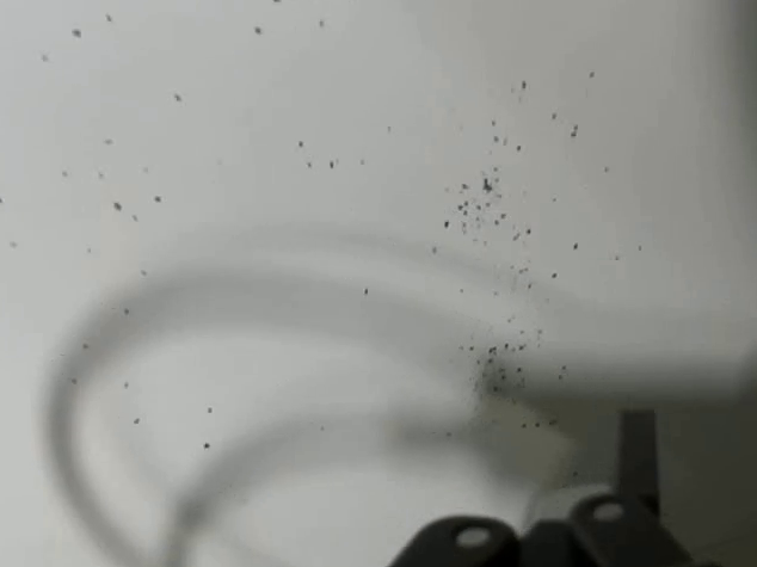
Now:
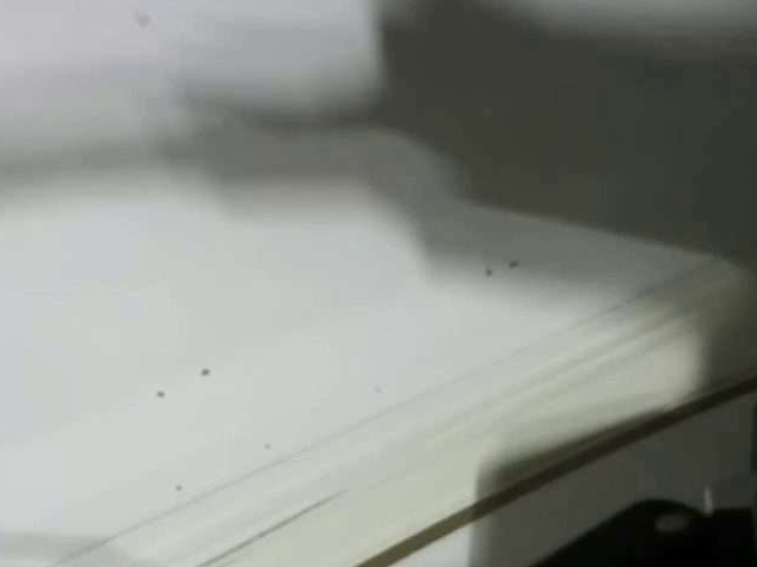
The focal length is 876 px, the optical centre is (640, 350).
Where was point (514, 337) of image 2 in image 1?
out of view
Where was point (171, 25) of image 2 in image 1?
[254, 501]
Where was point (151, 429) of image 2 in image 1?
out of view
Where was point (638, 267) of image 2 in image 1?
out of view
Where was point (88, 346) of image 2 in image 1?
out of view
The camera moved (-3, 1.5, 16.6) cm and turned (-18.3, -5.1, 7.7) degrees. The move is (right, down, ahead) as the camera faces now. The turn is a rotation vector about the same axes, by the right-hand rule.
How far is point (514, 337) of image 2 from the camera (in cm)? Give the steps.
Same point in image 1: out of view, so can't triangulate
Depth by eye ≈ 18.2 cm
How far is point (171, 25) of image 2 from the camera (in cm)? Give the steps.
Same point in image 1: (254, 501)
Lens distortion: small
With the camera's turn undone = (254, 501) rotated by (18.3, 5.1, -7.7) degrees = (352, 262)
Disparity in y = 262 - 25 = 237 px
Pixels from centre = 262 - 350 = -88 px
Depth = (focal length * move down - pixels from centre * move ahead) / disparity = (876 * 1.5 - (-88) * 16.6) / 237 = (1314 - (-1460.8)) / 237 = 2774.8 / 237 = 11.7 cm
